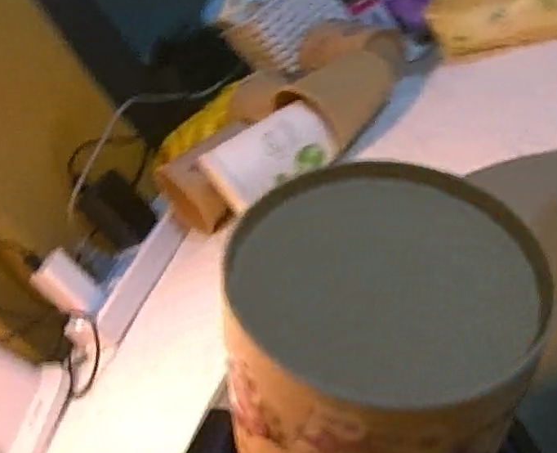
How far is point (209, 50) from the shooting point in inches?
24.92

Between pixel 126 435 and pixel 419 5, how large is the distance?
462 millimetres

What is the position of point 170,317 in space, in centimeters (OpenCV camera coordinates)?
(-8.3, 6.7, 36.8)

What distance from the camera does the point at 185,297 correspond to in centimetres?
37.7

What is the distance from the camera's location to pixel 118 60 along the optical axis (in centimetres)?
52.1

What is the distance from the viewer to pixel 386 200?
3.52 inches

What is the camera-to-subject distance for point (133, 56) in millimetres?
534

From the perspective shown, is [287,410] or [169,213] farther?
[169,213]

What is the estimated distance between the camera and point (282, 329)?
0.071 metres

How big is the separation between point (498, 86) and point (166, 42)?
449 mm

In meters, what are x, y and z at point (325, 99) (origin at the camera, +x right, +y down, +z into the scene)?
(0.032, -0.092, 0.350)

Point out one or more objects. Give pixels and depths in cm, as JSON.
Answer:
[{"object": "paper cup", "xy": [377, 374], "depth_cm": 6.4}]

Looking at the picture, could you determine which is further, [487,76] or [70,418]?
[70,418]

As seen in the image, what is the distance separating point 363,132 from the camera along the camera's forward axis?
0.382 m

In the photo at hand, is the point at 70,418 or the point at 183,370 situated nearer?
the point at 183,370

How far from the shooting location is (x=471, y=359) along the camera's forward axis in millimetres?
65

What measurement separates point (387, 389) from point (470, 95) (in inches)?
12.26

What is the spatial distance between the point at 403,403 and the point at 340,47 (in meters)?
0.395
